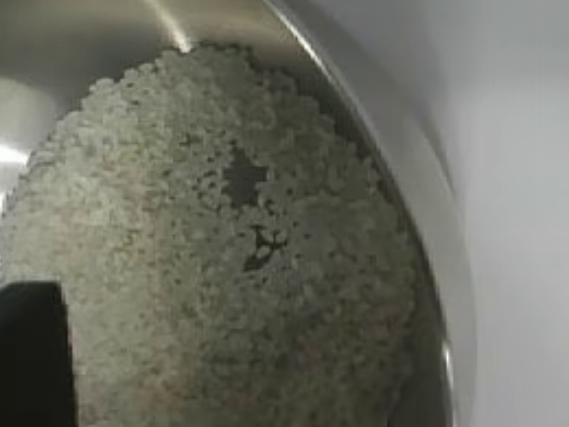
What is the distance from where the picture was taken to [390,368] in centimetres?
29.9

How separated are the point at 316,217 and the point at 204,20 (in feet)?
0.203

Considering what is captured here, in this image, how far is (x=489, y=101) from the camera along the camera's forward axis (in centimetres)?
29.3

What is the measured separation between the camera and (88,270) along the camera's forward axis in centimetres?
33.4

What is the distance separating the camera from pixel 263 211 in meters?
0.313

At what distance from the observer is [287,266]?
312 millimetres

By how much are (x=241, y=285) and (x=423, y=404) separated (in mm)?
62

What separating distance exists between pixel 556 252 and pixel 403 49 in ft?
0.223

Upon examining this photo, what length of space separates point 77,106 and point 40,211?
0.032 m

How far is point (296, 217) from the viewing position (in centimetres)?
30.9

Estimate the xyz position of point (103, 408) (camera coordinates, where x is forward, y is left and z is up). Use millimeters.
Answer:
(337, 49, -54)

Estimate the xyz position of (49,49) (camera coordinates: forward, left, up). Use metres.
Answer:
(0.316, 0.064, 0.045)

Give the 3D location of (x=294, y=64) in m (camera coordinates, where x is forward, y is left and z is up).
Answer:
(0.303, -0.002, 0.040)

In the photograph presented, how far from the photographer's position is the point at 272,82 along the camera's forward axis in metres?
0.307

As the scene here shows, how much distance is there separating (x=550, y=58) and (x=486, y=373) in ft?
0.282

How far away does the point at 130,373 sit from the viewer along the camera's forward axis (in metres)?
0.334

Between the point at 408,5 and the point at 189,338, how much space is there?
0.111 m

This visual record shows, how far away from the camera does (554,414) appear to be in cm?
29.6
